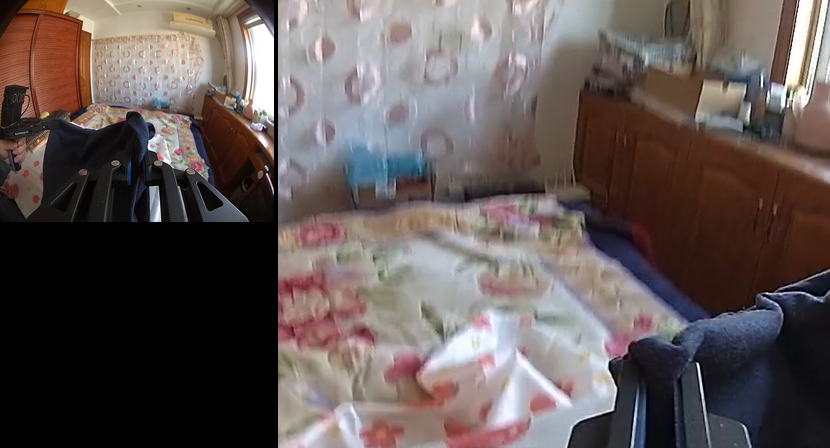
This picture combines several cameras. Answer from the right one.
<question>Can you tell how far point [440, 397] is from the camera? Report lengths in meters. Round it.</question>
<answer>Somewhere near 0.71 meters.</answer>
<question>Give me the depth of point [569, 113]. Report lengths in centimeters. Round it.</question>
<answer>Close to 219 centimeters.</answer>
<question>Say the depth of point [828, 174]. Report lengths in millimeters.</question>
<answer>Its depth is about 1239 millimeters.</answer>
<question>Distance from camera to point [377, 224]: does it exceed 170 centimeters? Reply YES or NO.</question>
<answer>NO.</answer>
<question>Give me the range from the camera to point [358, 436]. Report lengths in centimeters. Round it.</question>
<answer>I'd estimate 64 centimeters.</answer>
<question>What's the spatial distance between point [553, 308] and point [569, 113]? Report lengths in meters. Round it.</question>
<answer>roughly 1.34 meters</answer>
